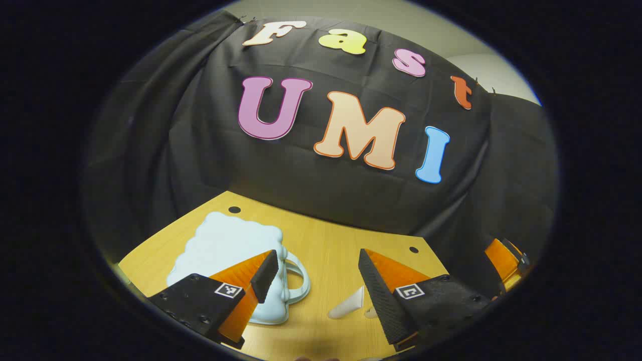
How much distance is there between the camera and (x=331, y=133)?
0.554 meters

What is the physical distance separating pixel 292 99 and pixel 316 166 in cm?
30.8

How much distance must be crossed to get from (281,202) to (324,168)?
25.6 centimetres

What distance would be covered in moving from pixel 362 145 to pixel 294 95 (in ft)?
1.096

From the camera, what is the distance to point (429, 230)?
676mm

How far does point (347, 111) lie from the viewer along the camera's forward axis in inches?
20.50

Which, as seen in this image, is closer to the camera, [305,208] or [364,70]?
[364,70]

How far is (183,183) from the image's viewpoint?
629mm

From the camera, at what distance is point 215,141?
1.923ft

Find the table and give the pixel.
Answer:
[331,251]

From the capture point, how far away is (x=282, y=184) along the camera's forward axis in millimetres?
643

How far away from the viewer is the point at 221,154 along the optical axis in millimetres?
609

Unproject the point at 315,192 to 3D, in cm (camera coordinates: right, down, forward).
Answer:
(-2.1, 4.6, 64.9)

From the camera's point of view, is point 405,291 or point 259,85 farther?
point 259,85

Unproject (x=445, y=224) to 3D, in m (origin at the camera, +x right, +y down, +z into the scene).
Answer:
(0.645, 0.245, 0.625)

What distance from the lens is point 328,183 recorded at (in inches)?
24.84

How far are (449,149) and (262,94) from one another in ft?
2.806
